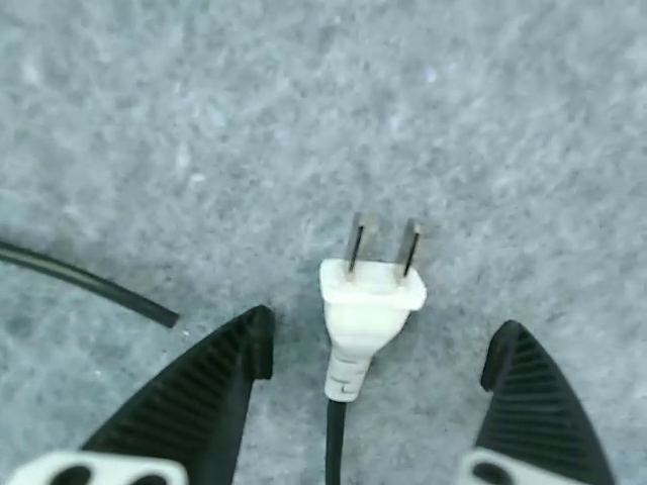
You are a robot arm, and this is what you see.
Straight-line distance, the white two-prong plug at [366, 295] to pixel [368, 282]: 0.4 cm.
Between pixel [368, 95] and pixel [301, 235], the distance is 3.9 cm.
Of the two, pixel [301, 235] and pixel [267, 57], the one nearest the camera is pixel [267, 57].
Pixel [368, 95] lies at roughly 10.1 cm from the camera.
